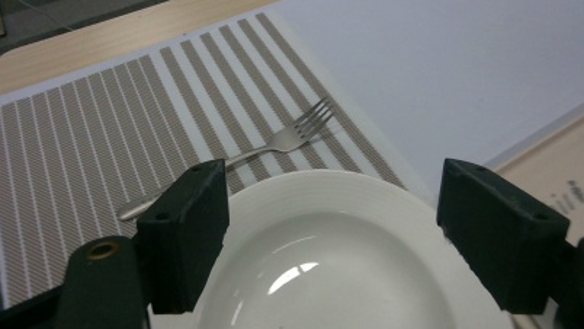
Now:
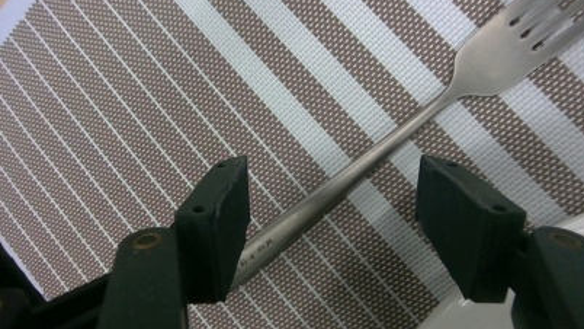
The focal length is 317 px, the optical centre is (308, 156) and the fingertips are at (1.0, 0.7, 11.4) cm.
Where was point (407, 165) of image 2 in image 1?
[243, 174]
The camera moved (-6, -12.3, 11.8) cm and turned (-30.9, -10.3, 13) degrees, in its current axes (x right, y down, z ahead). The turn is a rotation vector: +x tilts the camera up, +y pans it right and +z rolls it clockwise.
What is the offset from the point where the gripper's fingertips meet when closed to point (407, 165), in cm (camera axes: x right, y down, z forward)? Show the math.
In image 1: (243, 174)
Lens distortion: small
Without the rotation = (243, 174) rotated by (30.9, 10.3, -13) degrees = (283, 2)
Parallax in y = 2 − 165 = -163 px
Pixels from centre = 2 − 156 = -154 px
Depth = (focal length × move down − pixels from centre × move ahead) / parallax = (317 × (-12.3) − (-154) × 11.8) / (-163) = (-3899.1 − (-1817.2)) / (-163) = -2081.9 / (-163) = 12.8 cm
Right of the camera = (x − centre x) × depth / focal length = (407 − 308) × 12.8 / 317 = 4.0 cm
Down from the camera = (y − centre y) × depth / focal length = (165 − 156) × 12.8 / 317 = 0.4 cm
Offset = (right, down, depth) − fingertips = (4.0, 0.4, 12.8) − (1.0, 0.7, 11.4) = (3.0, -0.3, 1.4) cm
If I closed now, would that point be between the fingertips? maybe
